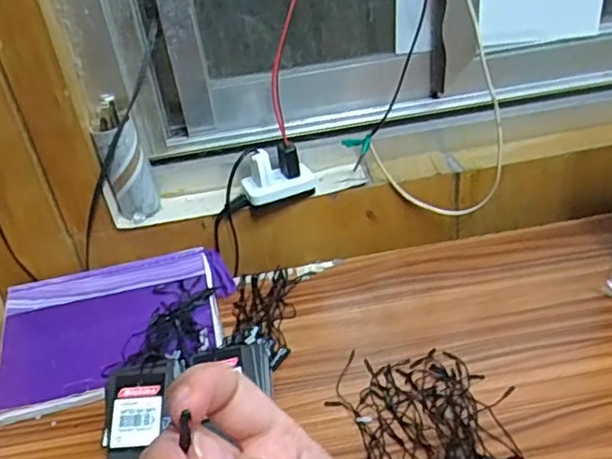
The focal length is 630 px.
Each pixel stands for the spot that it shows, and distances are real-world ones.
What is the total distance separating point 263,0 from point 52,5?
0.20m

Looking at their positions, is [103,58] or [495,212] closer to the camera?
[103,58]

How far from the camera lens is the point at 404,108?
702 mm

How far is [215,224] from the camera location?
0.65 m

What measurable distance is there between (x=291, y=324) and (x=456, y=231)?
0.23 metres

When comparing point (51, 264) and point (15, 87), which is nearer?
point (15, 87)

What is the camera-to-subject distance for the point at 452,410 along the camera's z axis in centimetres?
50.3

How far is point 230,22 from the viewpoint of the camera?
0.64 metres

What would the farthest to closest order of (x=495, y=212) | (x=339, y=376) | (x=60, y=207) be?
(x=495, y=212) → (x=60, y=207) → (x=339, y=376)

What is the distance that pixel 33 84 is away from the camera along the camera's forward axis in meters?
0.55

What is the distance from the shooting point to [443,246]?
2.218 feet

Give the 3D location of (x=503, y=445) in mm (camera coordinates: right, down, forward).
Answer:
(147, 161, 473)

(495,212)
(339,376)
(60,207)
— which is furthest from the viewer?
(495,212)

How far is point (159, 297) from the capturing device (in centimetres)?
62.3

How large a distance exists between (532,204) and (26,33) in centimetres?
53.1

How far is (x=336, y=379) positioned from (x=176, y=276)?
8.02 inches

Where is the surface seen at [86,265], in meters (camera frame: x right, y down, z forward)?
(-0.230, 0.038, 0.660)

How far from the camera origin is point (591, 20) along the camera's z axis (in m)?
0.67

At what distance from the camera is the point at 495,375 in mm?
531

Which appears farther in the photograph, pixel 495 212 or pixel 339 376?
pixel 495 212

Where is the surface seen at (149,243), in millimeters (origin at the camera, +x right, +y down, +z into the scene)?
(-164, 14, 664)

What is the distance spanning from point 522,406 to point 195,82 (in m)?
0.43

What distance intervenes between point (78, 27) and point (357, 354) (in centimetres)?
39.1
